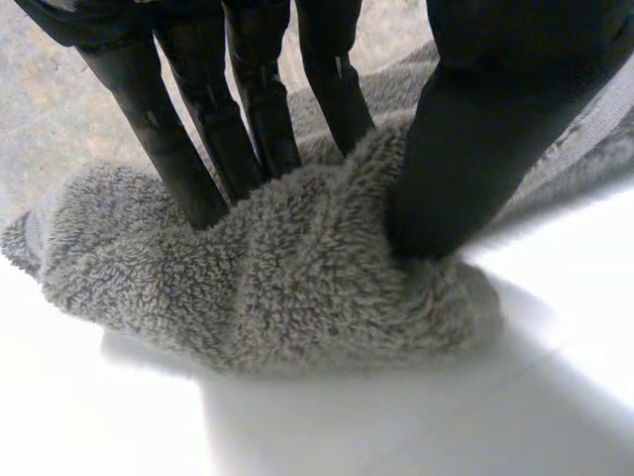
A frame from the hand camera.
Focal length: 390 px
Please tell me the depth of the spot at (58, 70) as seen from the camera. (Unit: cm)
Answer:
Around 47.5 centimetres.
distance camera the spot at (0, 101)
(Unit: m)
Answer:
Around 0.467 metres.
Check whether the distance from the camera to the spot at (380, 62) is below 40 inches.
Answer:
Yep.
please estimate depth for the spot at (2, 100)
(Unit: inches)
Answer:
Around 18.4 inches.
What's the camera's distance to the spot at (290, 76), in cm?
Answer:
Around 56.4 centimetres.
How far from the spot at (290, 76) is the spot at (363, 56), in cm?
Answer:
Around 11.7 centimetres.
